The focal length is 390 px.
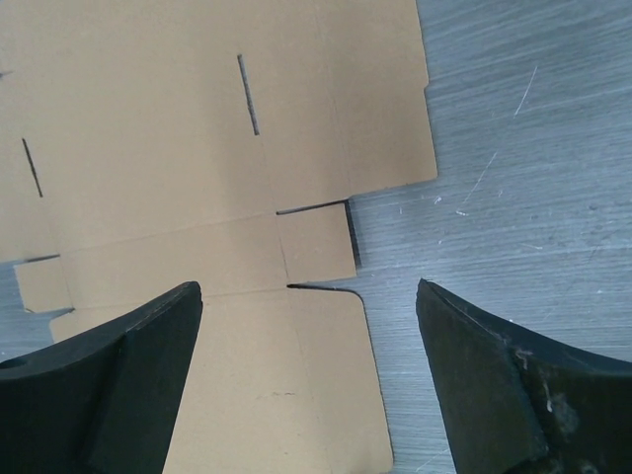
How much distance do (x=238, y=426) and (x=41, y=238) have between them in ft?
0.941

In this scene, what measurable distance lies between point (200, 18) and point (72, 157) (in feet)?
0.617

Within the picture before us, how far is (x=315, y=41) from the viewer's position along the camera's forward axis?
26.9cm

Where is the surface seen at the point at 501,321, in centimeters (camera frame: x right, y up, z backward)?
(4.9, -2.1, -10.0)

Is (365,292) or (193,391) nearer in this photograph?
(365,292)

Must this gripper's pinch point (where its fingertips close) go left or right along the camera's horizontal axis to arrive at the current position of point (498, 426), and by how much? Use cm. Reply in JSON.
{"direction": "right", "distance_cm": 4.3}

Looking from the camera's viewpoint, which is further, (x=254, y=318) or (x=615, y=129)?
(x=254, y=318)

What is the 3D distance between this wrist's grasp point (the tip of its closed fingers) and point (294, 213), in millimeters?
158

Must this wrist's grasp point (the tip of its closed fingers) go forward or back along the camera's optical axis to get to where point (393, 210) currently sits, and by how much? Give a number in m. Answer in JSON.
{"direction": "forward", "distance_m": 0.126}

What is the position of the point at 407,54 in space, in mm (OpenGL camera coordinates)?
(63, 122, -251)

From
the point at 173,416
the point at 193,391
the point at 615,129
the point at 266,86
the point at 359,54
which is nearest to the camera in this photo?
the point at 173,416

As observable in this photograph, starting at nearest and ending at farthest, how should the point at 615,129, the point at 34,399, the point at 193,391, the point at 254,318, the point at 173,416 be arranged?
the point at 34,399 → the point at 173,416 → the point at 615,129 → the point at 254,318 → the point at 193,391

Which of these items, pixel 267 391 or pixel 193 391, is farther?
pixel 193 391

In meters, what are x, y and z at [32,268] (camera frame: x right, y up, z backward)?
(-0.311, -0.030, -0.428)

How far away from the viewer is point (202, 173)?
32.4 centimetres

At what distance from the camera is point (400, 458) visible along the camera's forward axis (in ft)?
1.033

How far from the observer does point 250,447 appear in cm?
36.9

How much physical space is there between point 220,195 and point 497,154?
0.209 m

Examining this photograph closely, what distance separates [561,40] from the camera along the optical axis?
221 millimetres

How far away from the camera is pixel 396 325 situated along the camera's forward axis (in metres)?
0.292

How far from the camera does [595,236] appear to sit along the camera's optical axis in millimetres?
235

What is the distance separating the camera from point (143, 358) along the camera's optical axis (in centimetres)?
10.0

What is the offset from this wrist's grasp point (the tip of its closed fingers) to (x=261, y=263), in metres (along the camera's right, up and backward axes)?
(-0.039, 0.000, -0.172)

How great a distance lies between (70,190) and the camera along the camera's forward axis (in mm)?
382

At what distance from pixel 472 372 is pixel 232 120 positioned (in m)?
0.264

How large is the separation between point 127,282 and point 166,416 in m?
0.299

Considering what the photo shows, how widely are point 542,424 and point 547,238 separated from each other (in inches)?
8.31
